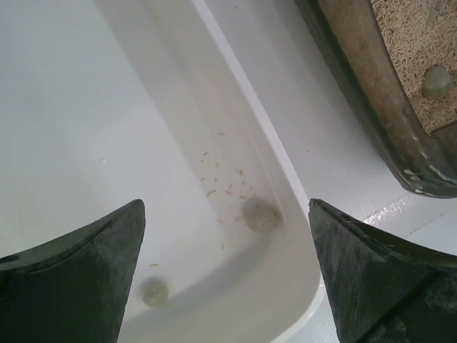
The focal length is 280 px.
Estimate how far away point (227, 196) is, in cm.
31.9
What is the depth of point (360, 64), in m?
0.24
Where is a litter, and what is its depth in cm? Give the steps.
Location: (436, 81)
Endpoints: (428, 98), (444, 67)
Apparent size = sqrt((444 - 428)^2 + (98 - 67)^2) = 35 px
True size: about 3.6 cm
Distance = focal length * true size / apparent size = 280 * 3.6 / 35 = 28.8 cm
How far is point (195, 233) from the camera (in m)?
0.32
